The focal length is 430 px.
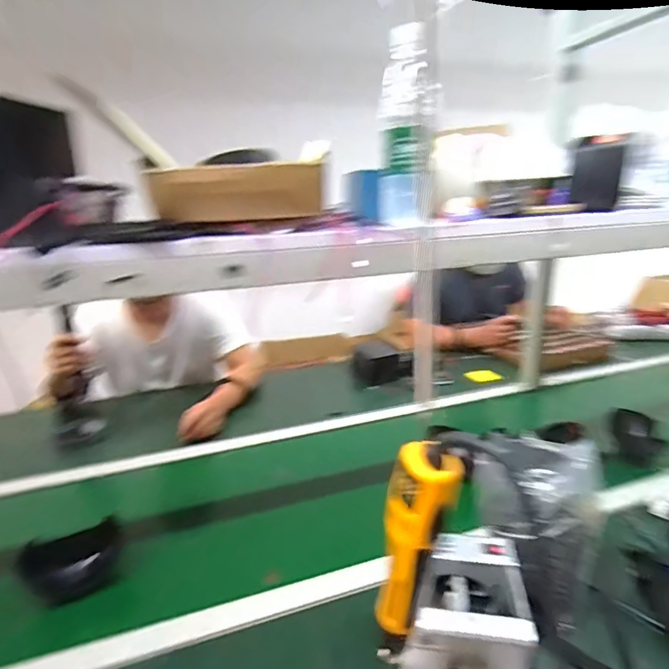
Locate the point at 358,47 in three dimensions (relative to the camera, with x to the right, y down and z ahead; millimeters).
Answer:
(65, -768, 1162)

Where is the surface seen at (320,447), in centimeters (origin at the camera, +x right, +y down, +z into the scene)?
(-3.4, 26.5, 102.0)

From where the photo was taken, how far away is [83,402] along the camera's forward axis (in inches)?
48.88

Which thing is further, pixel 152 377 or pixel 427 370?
pixel 152 377

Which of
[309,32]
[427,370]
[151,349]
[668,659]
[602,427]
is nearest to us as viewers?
[427,370]

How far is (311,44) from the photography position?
115.1cm

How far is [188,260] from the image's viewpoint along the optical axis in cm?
45.5

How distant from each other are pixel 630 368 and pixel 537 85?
2.858 feet

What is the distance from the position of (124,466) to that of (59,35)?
0.988 meters

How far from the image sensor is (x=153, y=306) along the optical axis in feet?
3.947

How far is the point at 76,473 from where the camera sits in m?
0.923

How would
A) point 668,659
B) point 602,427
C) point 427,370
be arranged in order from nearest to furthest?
point 427,370 < point 668,659 < point 602,427

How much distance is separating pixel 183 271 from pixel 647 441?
953mm

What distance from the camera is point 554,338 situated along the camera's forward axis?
57.28 inches

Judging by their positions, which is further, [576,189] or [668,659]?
[576,189]

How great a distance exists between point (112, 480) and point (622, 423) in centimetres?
108.5

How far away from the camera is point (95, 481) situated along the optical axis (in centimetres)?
91.3

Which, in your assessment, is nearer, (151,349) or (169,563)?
(169,563)

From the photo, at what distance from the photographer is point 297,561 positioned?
0.766m

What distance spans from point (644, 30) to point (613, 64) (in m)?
0.073

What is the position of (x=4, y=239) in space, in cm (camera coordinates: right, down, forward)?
(-29.5, -8.5, 38.9)

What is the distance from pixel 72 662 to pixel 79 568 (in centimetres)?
13.9

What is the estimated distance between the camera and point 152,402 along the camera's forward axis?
50.58 inches
